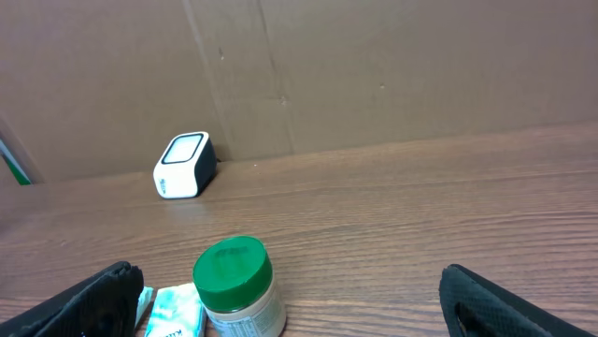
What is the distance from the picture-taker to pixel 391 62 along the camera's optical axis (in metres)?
0.538

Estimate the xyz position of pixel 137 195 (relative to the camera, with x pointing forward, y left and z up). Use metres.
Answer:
(0.637, 0.335, -0.059)

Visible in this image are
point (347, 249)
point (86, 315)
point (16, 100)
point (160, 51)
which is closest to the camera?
point (86, 315)

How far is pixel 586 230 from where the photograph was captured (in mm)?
316

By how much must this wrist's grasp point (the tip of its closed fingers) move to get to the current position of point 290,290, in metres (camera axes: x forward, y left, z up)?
(0.232, 0.006, -0.098)

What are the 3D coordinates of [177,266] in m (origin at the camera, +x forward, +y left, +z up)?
(0.401, 0.157, -0.131)

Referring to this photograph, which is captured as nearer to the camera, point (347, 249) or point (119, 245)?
point (347, 249)

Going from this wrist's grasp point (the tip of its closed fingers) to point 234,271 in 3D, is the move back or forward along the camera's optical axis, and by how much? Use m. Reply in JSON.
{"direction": "forward", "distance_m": 0.154}

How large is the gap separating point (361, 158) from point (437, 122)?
161 millimetres

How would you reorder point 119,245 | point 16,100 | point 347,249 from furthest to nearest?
point 16,100 > point 119,245 > point 347,249

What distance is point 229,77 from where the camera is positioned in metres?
0.612

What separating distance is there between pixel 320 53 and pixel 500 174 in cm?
35.5

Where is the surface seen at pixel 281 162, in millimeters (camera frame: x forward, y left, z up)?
(634, 30, 10)

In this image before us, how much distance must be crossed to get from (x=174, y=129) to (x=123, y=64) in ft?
0.557

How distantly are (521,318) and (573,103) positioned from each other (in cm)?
63.4

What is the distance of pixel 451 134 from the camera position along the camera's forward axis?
57.6cm

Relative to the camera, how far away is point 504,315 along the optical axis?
0.067 m

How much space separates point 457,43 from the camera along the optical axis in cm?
50.4

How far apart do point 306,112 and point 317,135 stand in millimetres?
53

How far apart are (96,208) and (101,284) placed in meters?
0.651

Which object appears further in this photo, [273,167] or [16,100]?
[16,100]

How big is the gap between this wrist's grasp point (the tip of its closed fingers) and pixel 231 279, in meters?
0.165

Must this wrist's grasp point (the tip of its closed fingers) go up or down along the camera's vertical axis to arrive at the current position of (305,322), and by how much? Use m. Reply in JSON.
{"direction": "down", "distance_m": 0.113}

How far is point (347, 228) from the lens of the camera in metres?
0.399

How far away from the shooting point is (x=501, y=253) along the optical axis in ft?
1.025

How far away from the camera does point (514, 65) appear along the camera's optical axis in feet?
1.647
